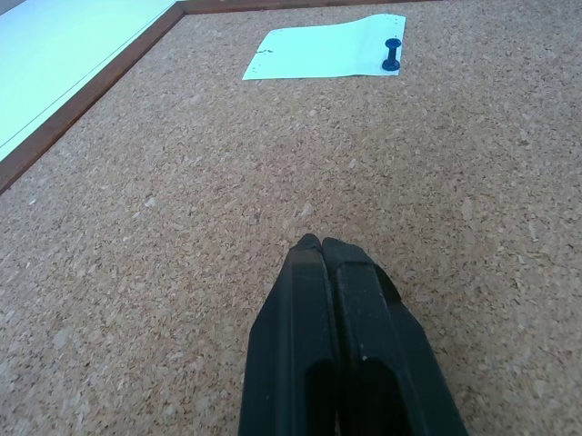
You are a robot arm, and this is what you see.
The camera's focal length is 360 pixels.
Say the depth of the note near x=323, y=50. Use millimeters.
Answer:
Around 182 millimeters.
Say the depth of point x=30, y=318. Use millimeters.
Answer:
Around 115 millimeters.
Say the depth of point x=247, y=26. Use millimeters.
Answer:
Around 217 millimeters.
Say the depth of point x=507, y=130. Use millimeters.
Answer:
Around 124 millimeters.
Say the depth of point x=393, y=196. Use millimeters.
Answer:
Around 116 millimeters.
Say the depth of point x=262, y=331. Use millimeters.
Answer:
Around 72 millimeters.
